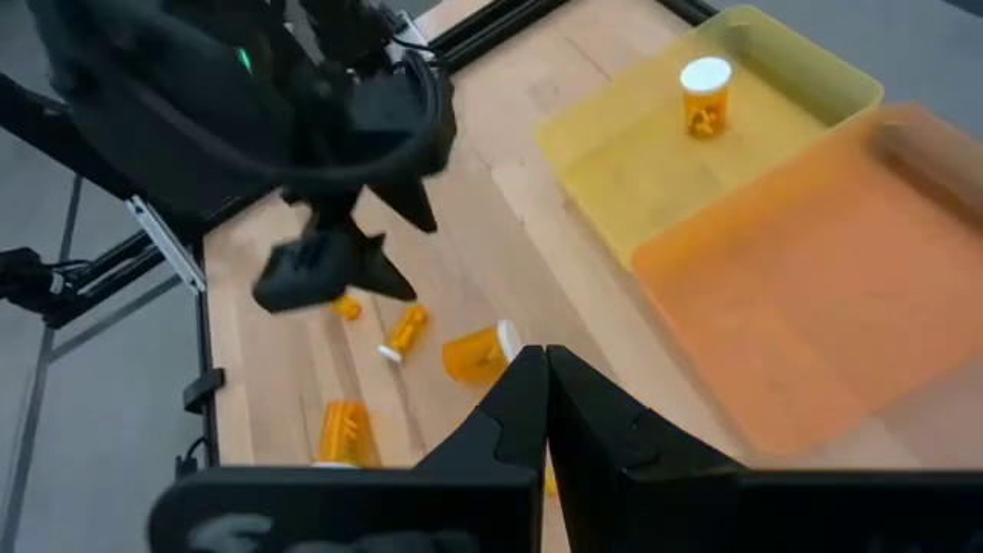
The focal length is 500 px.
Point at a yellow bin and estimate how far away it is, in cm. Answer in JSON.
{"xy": [642, 174], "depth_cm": 52.0}
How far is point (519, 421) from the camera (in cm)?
7.0
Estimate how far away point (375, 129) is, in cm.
25.0
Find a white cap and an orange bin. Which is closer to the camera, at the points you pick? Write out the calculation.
White cap: pixel (704, 77), depth: about 46.6 cm
Orange bin: pixel (814, 281), depth: about 40.8 cm
Comparison: 40.8 < 46.6
Answer: orange bin
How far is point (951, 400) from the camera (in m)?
0.339
